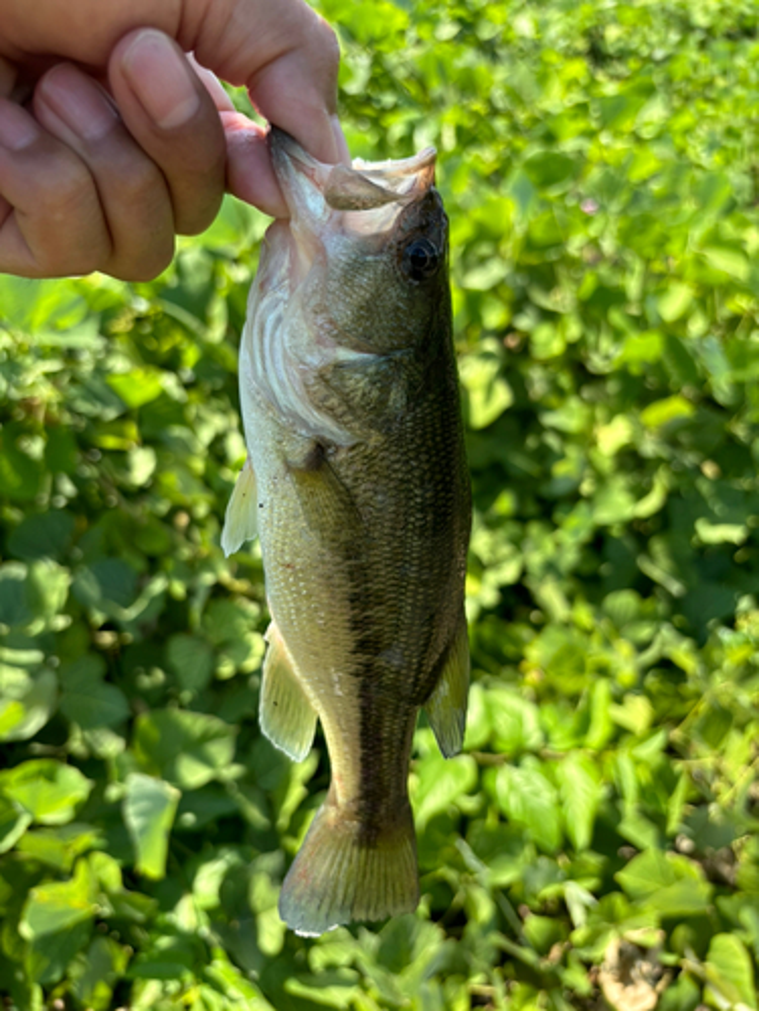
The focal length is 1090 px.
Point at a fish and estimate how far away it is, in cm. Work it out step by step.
Pixel: (357, 510)
Opposite edges: (351, 164), (363, 916)
Apparent span = √((363 − 351)² + (916 − 164)²) = 752 px
Actual span ≈ 15.5 cm
Depth = focal length × actual span / apparent span = 1090 × 15.5 / 752 = 22.5 cm
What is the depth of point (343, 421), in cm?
22.4
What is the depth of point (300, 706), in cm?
24.2
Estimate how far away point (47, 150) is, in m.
0.216
